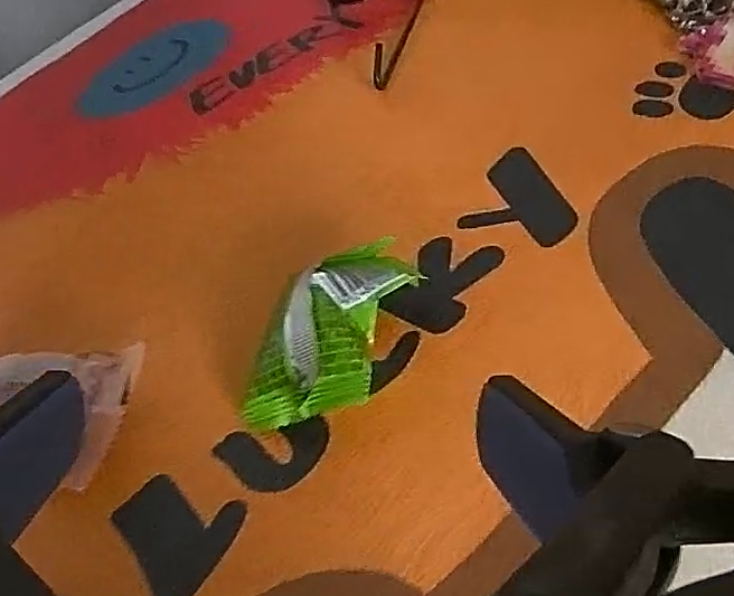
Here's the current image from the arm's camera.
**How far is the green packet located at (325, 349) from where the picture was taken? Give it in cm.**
Looks like 21.0 centimeters.

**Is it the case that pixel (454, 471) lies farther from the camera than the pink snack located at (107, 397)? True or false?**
false

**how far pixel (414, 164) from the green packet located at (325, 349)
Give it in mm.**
I'd say 105 millimeters.

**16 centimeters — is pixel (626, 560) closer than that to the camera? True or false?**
true

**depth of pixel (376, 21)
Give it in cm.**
Estimated at 38.0 centimeters.

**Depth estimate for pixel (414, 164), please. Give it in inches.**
About 11.5 inches from the camera.

